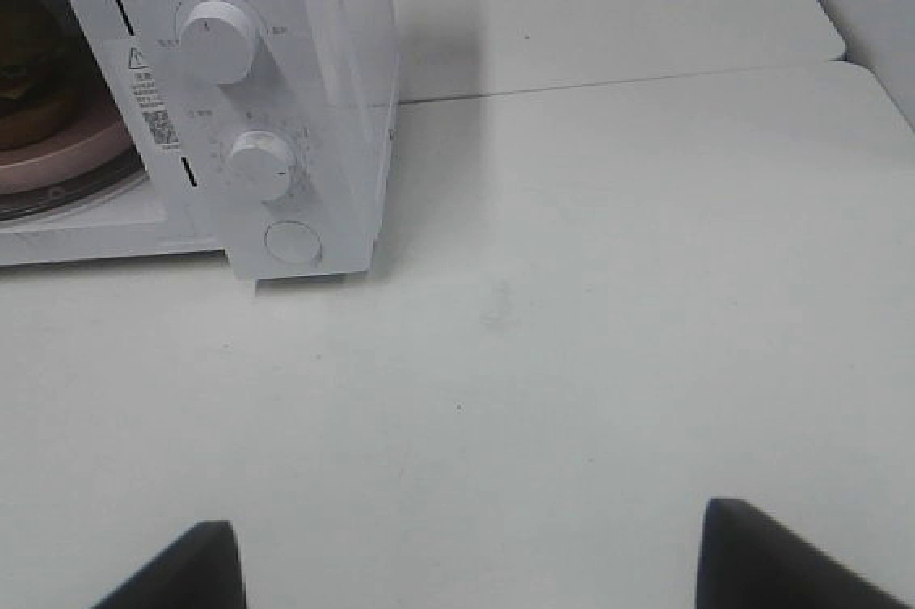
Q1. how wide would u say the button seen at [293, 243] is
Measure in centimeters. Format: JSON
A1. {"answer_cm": 3.5}

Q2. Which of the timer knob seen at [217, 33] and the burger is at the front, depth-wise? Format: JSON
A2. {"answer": "timer knob"}

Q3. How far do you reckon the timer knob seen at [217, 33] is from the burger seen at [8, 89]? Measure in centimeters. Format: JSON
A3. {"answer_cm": 19.7}

